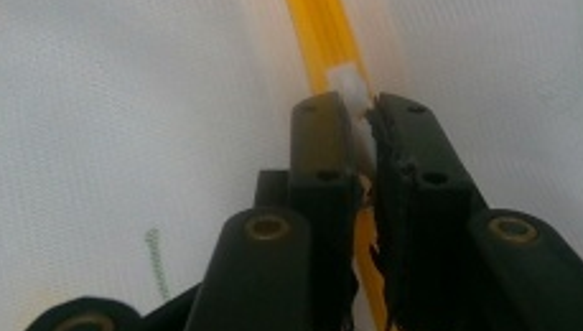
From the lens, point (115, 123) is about 11.1 cm away.
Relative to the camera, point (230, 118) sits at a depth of 11.3 cm.
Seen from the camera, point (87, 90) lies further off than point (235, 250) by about 4.4 cm.
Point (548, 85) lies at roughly 13.4 cm from the camera.
